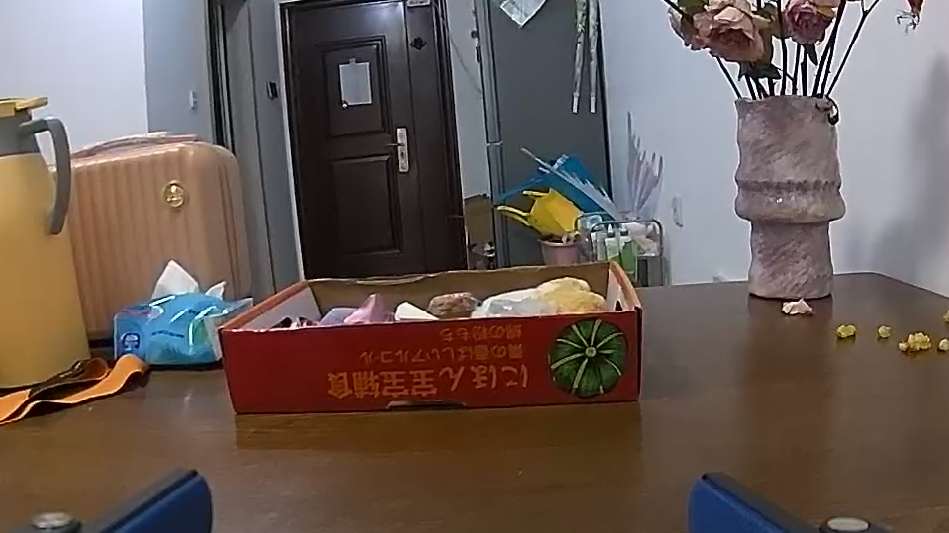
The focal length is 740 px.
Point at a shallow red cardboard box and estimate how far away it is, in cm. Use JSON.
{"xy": [432, 373], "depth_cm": 54.5}
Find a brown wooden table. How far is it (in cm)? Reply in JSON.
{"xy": [452, 482], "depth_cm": 43.0}
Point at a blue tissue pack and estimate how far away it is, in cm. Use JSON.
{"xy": [175, 328], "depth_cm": 72.1}
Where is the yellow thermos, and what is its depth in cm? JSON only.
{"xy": [17, 244], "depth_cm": 67.0}
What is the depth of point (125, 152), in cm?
81.9
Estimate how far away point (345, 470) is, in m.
0.455
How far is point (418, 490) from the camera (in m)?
0.422
